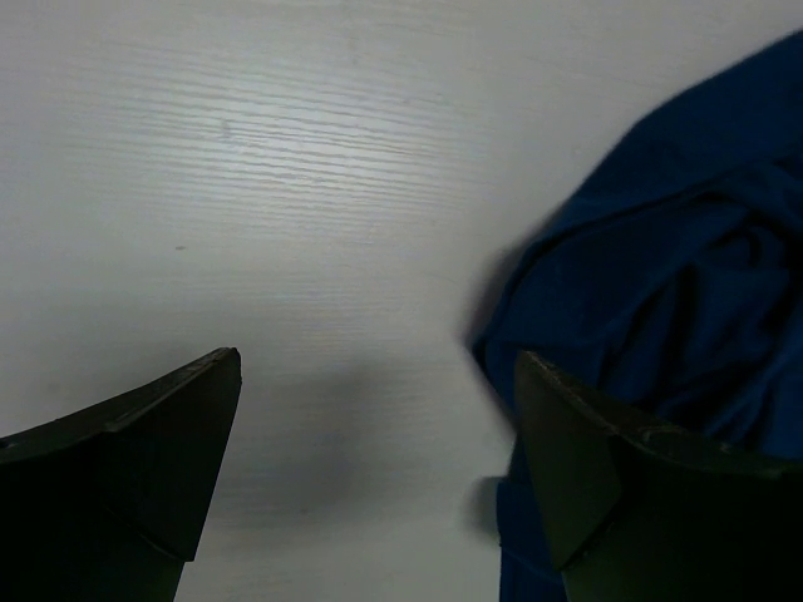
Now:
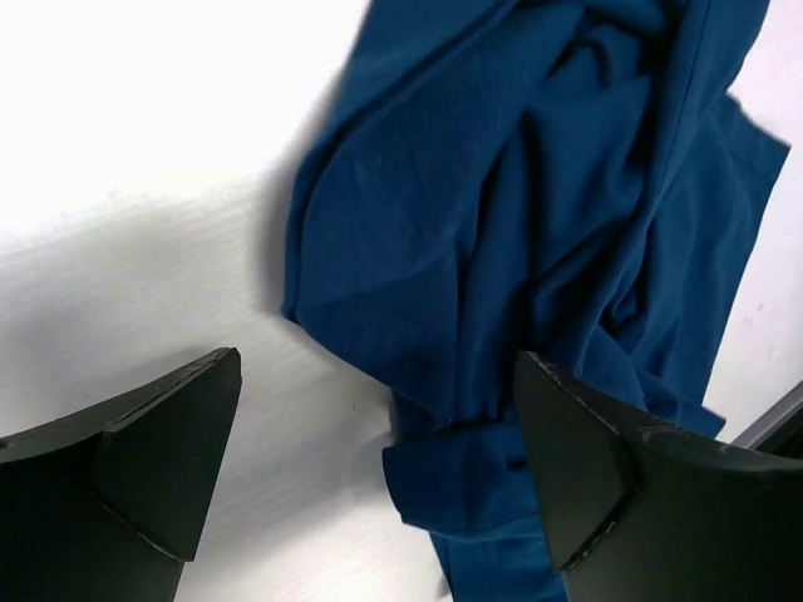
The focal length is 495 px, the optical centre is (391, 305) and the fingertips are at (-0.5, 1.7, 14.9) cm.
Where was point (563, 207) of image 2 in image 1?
[702, 341]
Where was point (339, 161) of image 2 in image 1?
[551, 255]
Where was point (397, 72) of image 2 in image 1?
[606, 211]
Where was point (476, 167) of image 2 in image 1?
[643, 289]
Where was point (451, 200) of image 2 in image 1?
[620, 303]
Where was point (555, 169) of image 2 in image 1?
[702, 311]
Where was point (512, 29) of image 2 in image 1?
[693, 209]
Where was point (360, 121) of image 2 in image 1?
[571, 234]
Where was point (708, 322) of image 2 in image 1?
out of view
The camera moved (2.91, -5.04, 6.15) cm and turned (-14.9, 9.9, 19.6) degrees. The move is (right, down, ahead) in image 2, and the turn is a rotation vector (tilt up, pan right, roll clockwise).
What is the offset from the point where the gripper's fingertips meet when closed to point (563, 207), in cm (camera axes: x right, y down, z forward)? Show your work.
Same point in image 1: (702, 341)
Lens distortion: small
Without the rotation = (702, 341) rotated by (14.9, -9.9, -19.6) degrees = (577, 127)
Parallax in y = 127 - 207 = -80 px
Pixels from centre = 127 - 305 = -178 px
Depth = (focal length * move down - pixels from centre * move ahead) / parallax = (495 * (-5.04) - (-178) * 6.15) / (-80) = (-2494.8 - (-1094.7)) / (-80) = -1400.1 / (-80) = 17.5 cm
Right of the camera = (x - centre x) * depth / focal length = (563 - 391) * 17.5 / 495 = 6.1 cm
Down from the camera = (y - centre y) * depth / focal length = (207 - 305) * 17.5 / 495 = -3.5 cm
Offset = (right, down, depth) - fingertips = (6.1, -3.5, 17.5) - (-0.5, 1.7, 14.9) = (6.6, -5.2, 2.6) cm
If I closed now, would that point be between the fingertips? no
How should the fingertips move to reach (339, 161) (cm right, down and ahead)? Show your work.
Same point in image 1: (551, 255)
Lens distortion: small
Without the rotation = (551, 255) rotated by (14.9, -9.9, -19.6) degrees = (421, 85)
Parallax in x = 421 - 339 = 82 px
Pixels from centre = 421 - 391 = 30 px
Depth = (focal length * move right - pixels from centre * move ahead) / parallax = (495 * 2.91 - 30 * 6.15) / 82 = (1440.45 - 184.5) / 82 = 1255.95 / 82 = 15.3 cm
Right of the camera = (x - centre x) * depth / focal length = (339 - 391) * 15.3 / 495 = -1.6 cm
Down from the camera = (y - centre y) * depth / focal length = (161 - 305) * 15.3 / 495 = -4.5 cm
Offset = (right, down, depth) - fingertips = (-1.6, -4.5, 15.3) - (-0.5, 1.7, 14.9) = (-1.1, -6.2, 0.4) cm
If I closed now, would that point be between the fingertips? no
